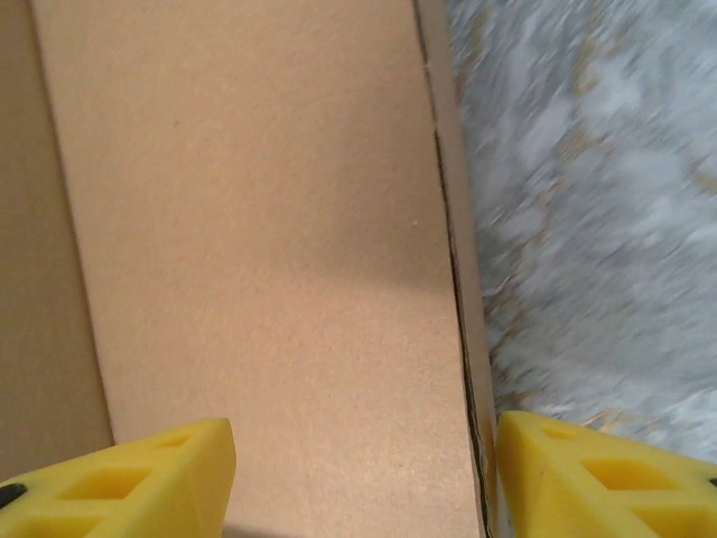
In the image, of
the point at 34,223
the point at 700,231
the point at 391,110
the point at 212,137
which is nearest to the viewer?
the point at 700,231

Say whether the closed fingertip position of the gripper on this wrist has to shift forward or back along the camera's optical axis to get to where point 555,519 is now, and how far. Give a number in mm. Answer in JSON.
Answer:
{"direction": "back", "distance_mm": 25}

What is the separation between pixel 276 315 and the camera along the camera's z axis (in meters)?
0.147

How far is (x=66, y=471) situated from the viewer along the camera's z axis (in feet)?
0.226

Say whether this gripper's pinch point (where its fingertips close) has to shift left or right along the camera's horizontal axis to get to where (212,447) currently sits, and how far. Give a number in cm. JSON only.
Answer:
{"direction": "left", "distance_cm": 2.9}

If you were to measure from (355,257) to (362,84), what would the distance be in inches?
1.95

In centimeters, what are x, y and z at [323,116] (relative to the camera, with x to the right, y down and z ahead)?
(-1.1, -4.6, 13.1)

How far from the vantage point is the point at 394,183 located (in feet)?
0.407

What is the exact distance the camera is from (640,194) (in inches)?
4.00

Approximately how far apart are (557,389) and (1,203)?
200 millimetres

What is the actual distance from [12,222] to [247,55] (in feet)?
0.365

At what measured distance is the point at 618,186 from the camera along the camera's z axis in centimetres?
10.3

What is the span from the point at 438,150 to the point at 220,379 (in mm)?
111

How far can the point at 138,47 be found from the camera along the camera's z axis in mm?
156

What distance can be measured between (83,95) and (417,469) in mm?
184

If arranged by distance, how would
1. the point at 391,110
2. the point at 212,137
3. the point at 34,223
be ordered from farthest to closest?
the point at 34,223 → the point at 212,137 → the point at 391,110

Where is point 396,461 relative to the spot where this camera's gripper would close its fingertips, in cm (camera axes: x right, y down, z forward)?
(1.0, 2.4, 4.2)

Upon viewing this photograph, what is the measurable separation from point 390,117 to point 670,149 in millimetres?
68

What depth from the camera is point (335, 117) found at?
12.9 cm

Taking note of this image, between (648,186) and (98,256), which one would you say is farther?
(98,256)

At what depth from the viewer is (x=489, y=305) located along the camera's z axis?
119 mm

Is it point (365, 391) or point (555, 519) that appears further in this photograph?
point (365, 391)

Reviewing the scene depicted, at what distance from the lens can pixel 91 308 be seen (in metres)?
0.183

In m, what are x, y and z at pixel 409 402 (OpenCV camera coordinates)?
(0.015, 0.040, 0.130)

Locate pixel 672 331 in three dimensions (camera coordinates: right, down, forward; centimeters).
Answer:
(7.4, 1.5, 10.2)

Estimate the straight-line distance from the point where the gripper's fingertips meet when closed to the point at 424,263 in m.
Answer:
0.050

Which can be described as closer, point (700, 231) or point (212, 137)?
point (700, 231)
